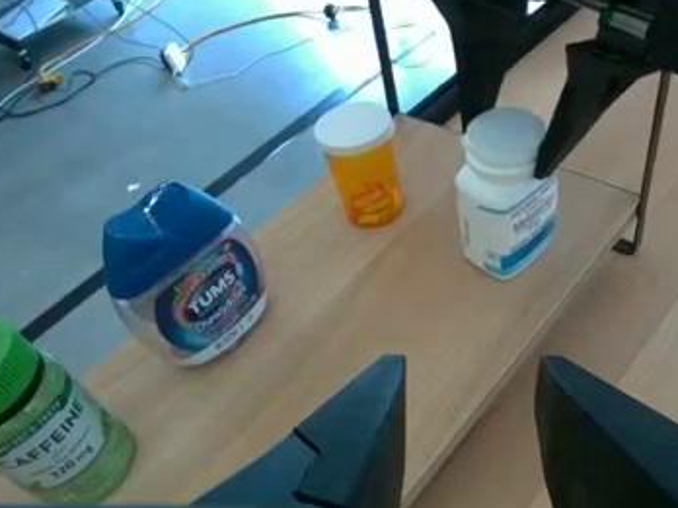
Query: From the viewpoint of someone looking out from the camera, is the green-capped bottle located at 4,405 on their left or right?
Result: Left
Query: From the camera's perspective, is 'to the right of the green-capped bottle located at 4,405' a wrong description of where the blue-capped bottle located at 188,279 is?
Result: No
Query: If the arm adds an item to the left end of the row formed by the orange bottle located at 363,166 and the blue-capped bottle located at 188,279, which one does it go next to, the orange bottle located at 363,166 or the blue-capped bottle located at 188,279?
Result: The blue-capped bottle
